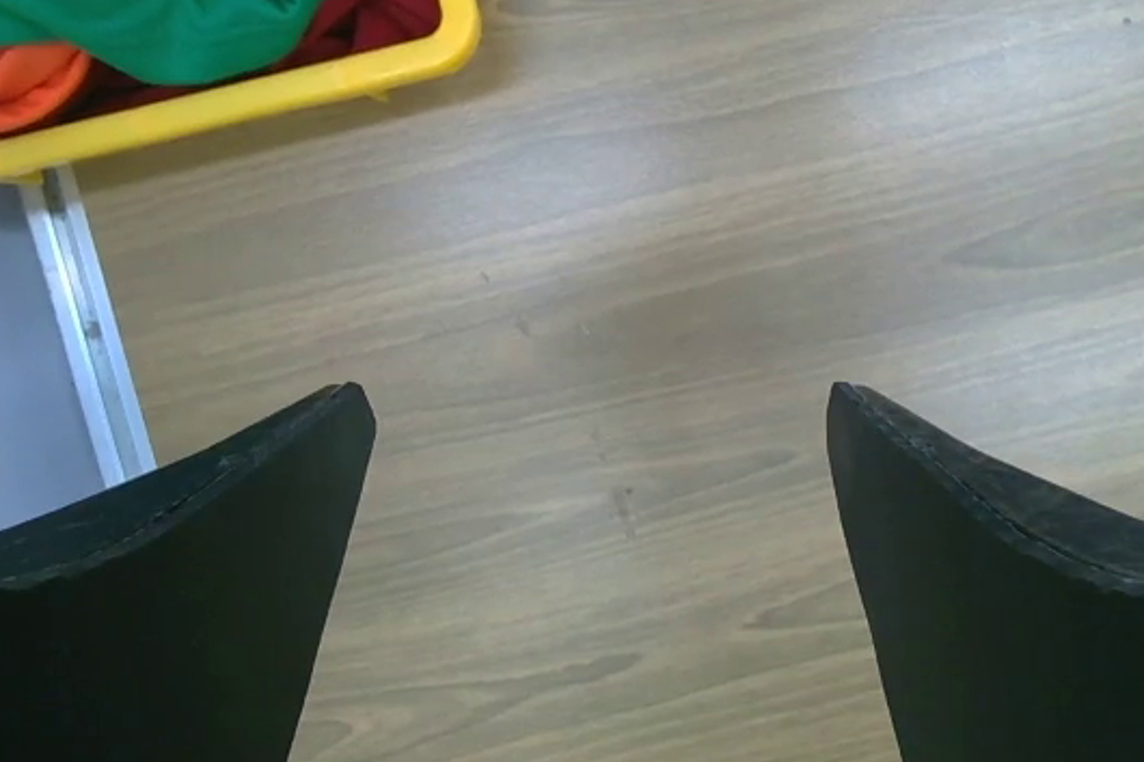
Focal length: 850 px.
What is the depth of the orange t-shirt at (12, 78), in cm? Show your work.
Physical span ≈ 2.7 cm
Opposite edges: (11, 48), (16, 130)
Apparent span = √((16 - 11)² + (130 - 48)²) = 82 px
Depth = focal length × physical span / apparent span = 850 × 2.7 / 82 = 28.0 cm
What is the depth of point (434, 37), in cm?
28.7
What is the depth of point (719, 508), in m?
0.37
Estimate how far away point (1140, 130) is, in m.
0.35
